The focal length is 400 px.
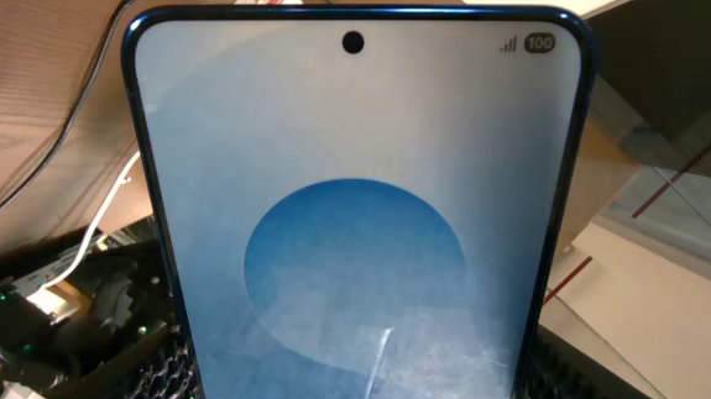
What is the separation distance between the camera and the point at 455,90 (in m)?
0.066

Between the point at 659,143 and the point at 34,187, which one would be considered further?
the point at 659,143

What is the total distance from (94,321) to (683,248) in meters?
2.903

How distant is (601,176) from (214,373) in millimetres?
1008

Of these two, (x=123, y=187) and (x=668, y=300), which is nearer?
(x=123, y=187)

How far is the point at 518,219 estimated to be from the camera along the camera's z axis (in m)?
0.074

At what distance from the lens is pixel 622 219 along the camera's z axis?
2845 mm

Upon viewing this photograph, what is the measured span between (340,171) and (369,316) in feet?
0.105

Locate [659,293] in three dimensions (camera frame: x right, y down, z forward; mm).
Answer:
(1696, 524, 2201)

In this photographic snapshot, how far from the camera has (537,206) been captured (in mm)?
73

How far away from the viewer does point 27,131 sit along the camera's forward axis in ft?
1.118

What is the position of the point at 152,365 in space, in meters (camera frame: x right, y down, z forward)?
(-0.038, 0.031, 0.075)

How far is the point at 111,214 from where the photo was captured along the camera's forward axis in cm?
66.2

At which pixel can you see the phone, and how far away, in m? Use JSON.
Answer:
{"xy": [355, 226], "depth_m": 0.076}

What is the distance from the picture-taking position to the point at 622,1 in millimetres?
537

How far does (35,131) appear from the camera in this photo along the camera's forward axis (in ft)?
1.143

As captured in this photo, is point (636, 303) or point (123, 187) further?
point (636, 303)

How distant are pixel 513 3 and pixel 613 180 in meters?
0.468
